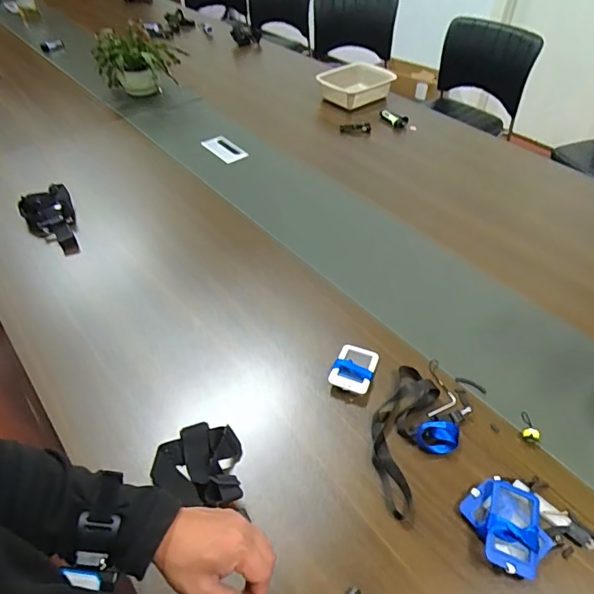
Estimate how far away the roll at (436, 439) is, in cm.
73.9
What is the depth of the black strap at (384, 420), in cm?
74.7
